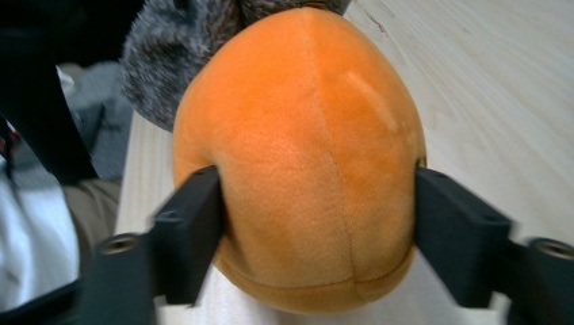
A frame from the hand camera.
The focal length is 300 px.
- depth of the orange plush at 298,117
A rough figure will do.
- 8 cm.
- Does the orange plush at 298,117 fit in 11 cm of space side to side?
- Yep.
